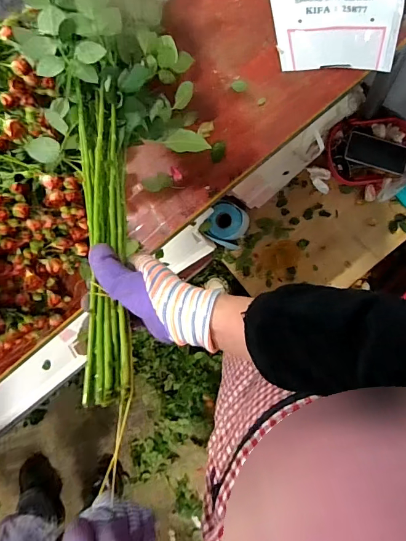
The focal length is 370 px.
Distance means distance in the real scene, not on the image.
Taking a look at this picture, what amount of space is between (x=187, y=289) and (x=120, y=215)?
118 mm

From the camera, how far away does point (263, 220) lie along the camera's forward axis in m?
0.966

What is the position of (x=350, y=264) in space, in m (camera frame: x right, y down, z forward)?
(0.379, -0.021, 0.900)

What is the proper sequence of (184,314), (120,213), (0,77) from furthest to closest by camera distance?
(0,77), (120,213), (184,314)

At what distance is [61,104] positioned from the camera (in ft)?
1.499

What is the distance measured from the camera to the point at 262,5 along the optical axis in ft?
1.798

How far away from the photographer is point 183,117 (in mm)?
580

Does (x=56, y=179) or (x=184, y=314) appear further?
(x=56, y=179)

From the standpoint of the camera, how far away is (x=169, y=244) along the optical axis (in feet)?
2.963

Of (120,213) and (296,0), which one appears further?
(296,0)

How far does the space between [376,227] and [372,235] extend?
0.070 feet

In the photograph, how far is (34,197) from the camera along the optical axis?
553mm

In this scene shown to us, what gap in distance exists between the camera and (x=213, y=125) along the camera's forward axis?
57.7 centimetres

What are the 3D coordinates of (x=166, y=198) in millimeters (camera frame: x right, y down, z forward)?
(-54, -121, 601)

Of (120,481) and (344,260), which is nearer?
(344,260)

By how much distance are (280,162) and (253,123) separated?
33.2cm

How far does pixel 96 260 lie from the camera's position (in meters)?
0.368

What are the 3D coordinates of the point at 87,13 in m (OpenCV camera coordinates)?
(-0.140, -0.320, 0.452)

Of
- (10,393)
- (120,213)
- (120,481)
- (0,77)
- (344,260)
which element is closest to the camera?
(120,213)

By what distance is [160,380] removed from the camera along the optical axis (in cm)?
130.1

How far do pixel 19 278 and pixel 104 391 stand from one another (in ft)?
1.017

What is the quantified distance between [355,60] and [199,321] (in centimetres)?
46.7

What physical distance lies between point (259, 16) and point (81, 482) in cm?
137.5
